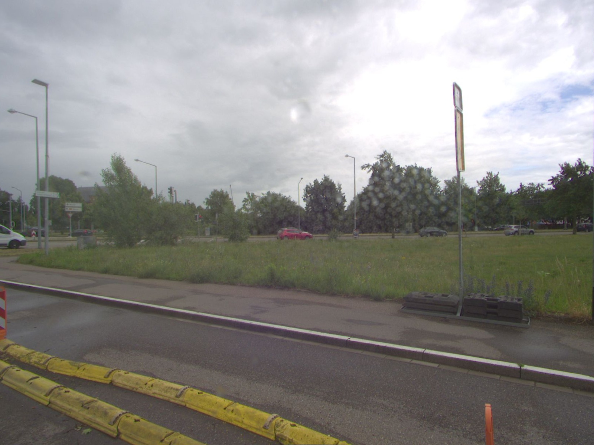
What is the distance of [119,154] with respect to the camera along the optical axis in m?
25.2

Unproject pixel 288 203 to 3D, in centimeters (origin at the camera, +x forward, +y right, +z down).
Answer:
(6759, -157, -334)

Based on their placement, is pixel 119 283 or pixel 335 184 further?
pixel 335 184

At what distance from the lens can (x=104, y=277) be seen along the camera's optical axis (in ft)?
35.6

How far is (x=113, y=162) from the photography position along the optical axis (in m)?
25.4

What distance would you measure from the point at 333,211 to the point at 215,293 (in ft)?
231

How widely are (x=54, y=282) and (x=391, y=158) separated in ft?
134

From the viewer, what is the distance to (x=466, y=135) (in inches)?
225

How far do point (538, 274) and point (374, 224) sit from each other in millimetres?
62859

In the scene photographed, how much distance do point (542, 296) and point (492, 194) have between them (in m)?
80.3

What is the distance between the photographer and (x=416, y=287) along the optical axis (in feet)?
24.8

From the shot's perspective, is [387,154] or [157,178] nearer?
[387,154]

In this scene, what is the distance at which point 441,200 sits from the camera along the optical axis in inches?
2750

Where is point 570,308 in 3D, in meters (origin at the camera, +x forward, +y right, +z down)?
(5.68, 4.39, 1.32)

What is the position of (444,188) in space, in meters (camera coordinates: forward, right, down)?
(78.36, 32.09, -7.06)

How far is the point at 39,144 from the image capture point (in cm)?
2802

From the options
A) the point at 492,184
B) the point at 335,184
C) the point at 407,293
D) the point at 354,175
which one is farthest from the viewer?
the point at 492,184

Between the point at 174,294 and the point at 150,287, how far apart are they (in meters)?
1.37

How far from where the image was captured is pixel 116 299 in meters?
7.89

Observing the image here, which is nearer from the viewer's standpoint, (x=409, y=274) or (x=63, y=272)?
(x=409, y=274)

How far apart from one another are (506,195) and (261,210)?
50.9 meters

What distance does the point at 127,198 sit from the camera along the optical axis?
25.2 meters

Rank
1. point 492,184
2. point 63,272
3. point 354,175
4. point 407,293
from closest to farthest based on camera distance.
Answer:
1. point 407,293
2. point 63,272
3. point 354,175
4. point 492,184
